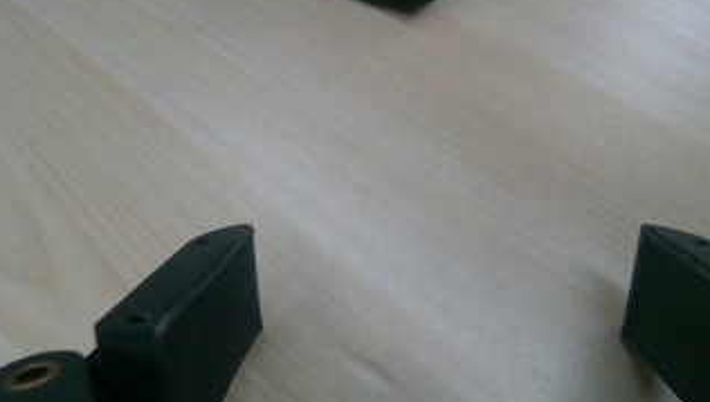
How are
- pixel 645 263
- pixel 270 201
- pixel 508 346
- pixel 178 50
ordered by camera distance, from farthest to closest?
1. pixel 178 50
2. pixel 270 201
3. pixel 508 346
4. pixel 645 263

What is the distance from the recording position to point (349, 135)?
0.134m

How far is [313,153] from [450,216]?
0.040 m

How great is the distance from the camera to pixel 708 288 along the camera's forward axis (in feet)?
0.219

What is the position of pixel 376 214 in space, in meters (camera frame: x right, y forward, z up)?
(0.006, 0.121, -0.003)

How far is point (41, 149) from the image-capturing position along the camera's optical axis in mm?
141

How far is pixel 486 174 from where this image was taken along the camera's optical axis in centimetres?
12.4

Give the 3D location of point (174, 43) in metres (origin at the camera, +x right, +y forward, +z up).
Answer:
(-0.055, 0.157, 0.048)

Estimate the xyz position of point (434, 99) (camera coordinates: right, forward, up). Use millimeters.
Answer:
(23, 137, 28)

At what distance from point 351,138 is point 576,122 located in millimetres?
61

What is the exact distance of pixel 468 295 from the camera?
0.109 m

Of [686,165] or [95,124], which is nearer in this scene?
[686,165]

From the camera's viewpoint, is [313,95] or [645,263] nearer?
[645,263]

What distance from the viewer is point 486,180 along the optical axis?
12.3 centimetres

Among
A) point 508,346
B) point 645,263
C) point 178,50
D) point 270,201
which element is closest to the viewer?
point 645,263

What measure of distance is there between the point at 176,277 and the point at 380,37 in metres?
0.104

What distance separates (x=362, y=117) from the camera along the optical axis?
0.136 meters

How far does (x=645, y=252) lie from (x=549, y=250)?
0.106 ft

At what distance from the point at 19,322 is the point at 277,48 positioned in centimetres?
9.8

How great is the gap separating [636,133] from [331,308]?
9.3 centimetres

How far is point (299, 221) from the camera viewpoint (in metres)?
0.122

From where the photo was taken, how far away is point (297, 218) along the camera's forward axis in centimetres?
12.3

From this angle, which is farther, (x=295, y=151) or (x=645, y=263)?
(x=295, y=151)
